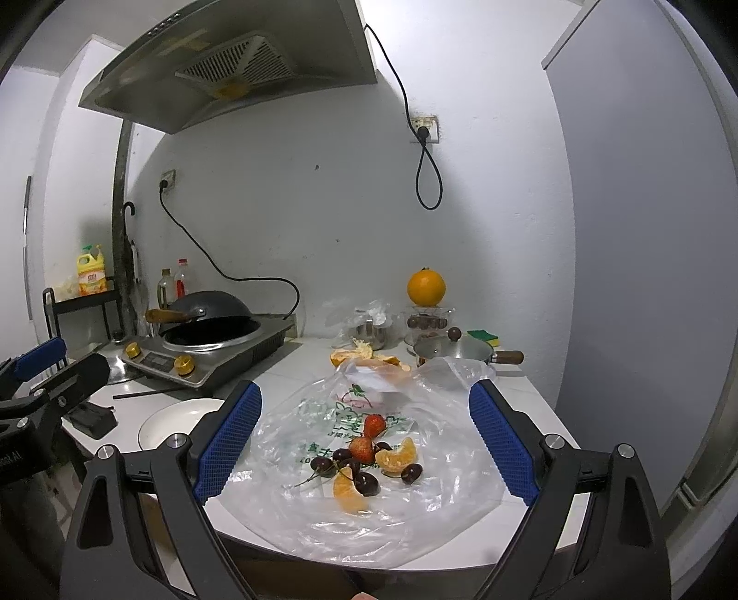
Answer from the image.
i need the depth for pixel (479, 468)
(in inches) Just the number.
11.3
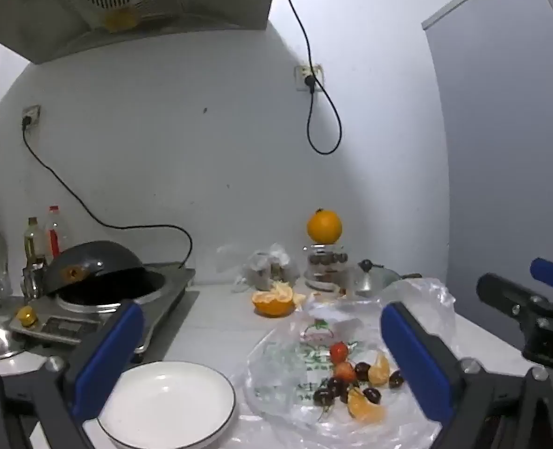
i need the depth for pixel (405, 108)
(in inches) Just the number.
35.3
